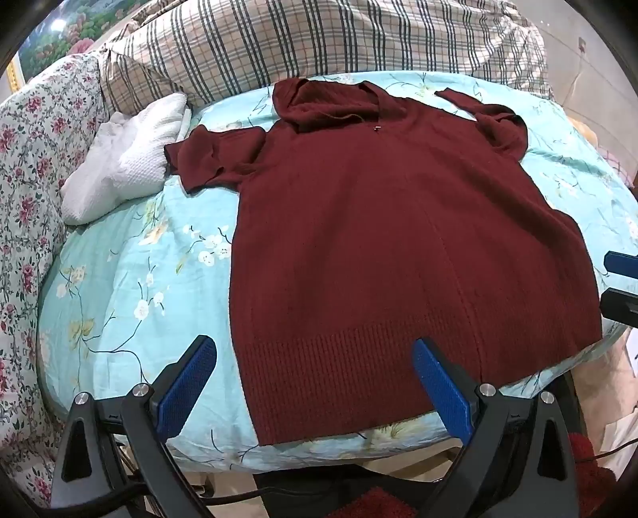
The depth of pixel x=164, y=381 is 70 mm.
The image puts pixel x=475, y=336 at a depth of 175 mm.
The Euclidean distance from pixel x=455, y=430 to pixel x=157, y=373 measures 256 mm.
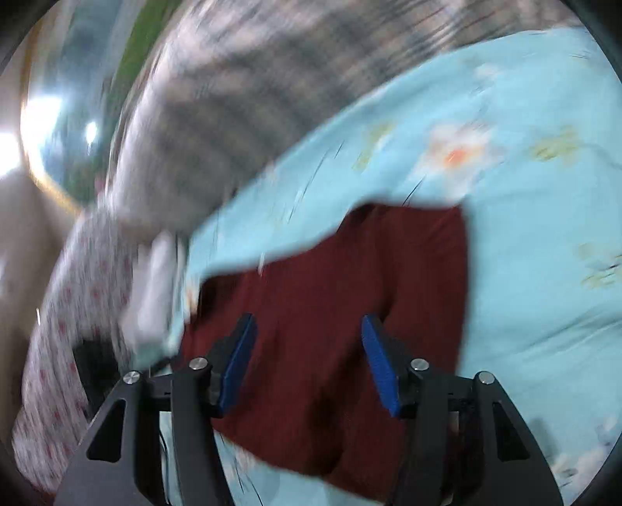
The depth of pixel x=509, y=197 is 136 mm.
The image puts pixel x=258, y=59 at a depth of 274 mm.
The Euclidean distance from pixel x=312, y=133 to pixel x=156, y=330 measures 593 mm.
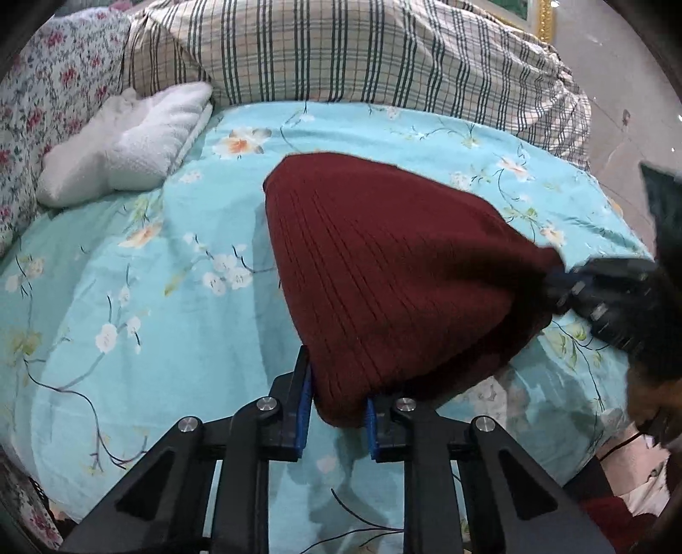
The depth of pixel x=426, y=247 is 131 mm.
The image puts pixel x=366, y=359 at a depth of 100 mm.
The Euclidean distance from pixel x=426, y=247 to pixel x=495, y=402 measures 124 mm.
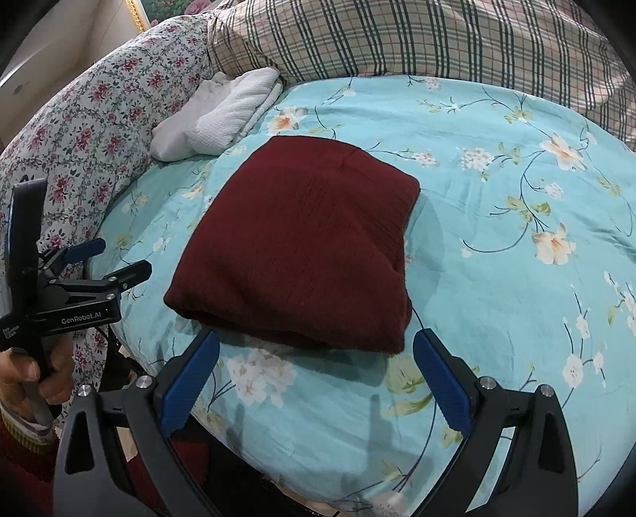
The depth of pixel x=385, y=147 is 347 mm.
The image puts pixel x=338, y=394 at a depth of 171 mm.
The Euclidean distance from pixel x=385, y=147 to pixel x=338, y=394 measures 348 mm.
